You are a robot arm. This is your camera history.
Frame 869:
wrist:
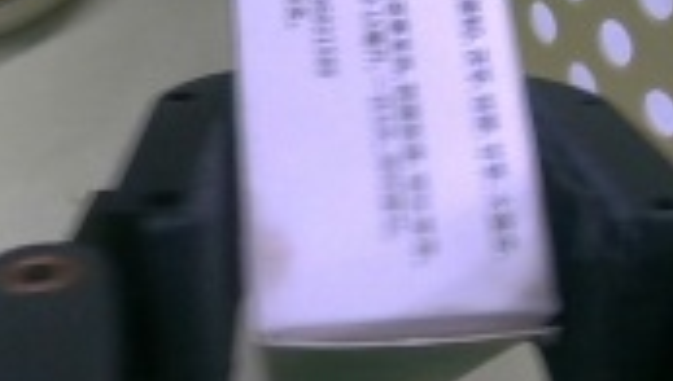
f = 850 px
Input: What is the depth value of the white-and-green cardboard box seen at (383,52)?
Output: It's about 7.9 cm away.
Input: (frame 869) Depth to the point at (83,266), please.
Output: Somewhere near 7.3 cm.
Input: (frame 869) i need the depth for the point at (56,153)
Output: Approximately 17.7 cm.
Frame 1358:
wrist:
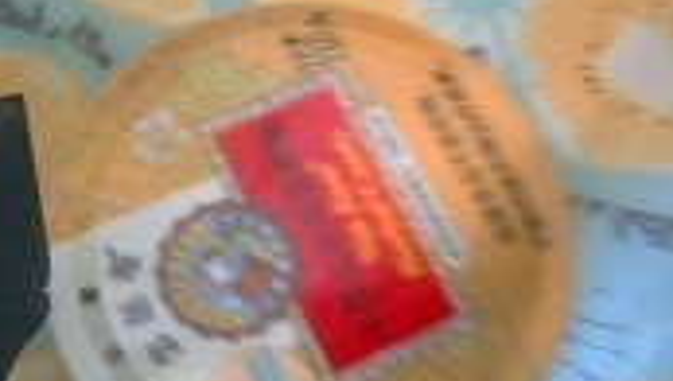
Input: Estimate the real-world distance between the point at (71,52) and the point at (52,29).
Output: Roughly 0.6 cm in a straight line.
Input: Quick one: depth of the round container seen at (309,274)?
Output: I'd say 11.0 cm.
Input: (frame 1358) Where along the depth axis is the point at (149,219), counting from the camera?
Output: The point at (149,219) sits about 11.1 cm away.
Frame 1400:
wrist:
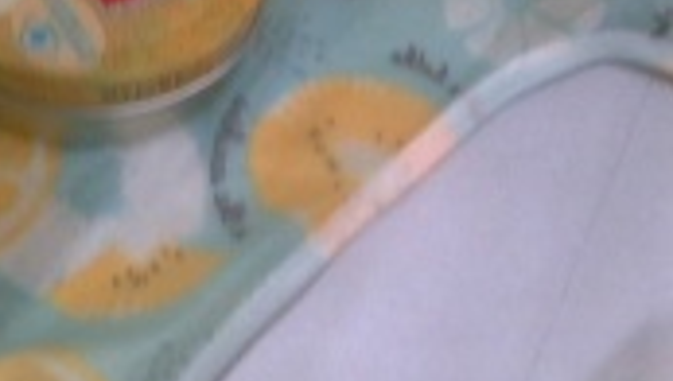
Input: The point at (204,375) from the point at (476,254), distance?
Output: Close to 6.2 cm.
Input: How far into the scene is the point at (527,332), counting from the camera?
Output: It's about 16.8 cm away.
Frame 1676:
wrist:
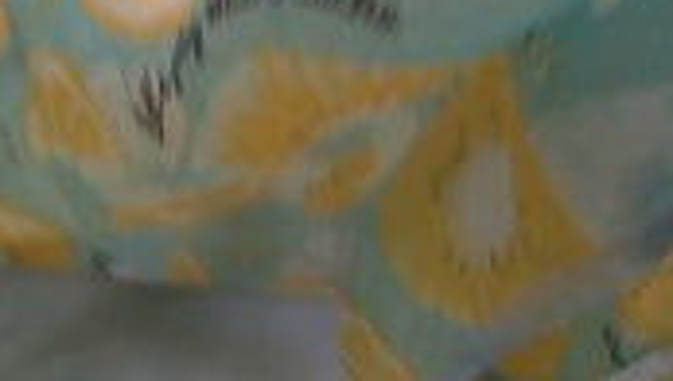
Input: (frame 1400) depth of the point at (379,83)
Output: Around 18.2 cm.
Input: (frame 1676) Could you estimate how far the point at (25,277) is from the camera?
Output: Around 30.6 cm.
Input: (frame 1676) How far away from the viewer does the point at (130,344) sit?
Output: Around 29.7 cm.
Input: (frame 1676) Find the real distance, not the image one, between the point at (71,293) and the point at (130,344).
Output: About 3.0 cm, straight-line.
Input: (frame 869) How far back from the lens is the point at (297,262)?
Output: I'd estimate 7.2 cm.
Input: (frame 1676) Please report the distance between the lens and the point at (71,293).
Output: Close to 30.5 cm.
